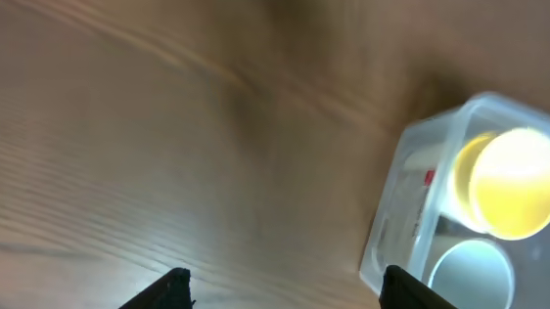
### What's the approach-axis offset to the container at (409, 214) from the fingertips? Use a full sentence.
Along the tool axis, the container at (409, 214) sits beyond the tool tip by 0.138 metres.

### quick check: the container at (409, 214) left or right of the tool tip
Use a full sentence.
From the hand's current position, the container at (409, 214) is to the right.

